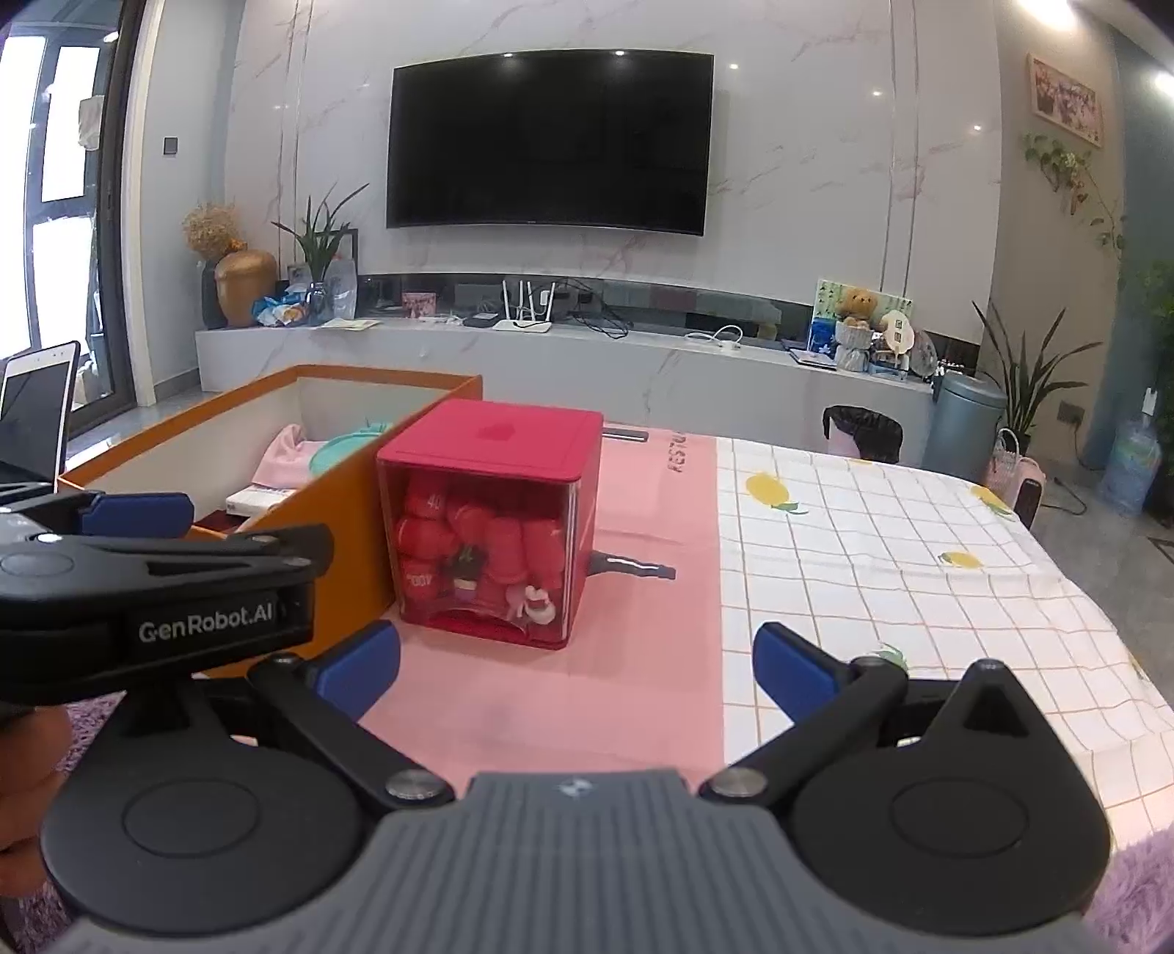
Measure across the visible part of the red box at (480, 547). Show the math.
Real size ≈ 15.9 cm
Edges: (472, 635), (494, 403)
Size in pixels = sqrt((494 - 472)^2 + (635 - 403)^2) = 233 px
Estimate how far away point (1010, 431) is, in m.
1.491
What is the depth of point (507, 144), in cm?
168.6
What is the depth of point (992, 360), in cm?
169.7
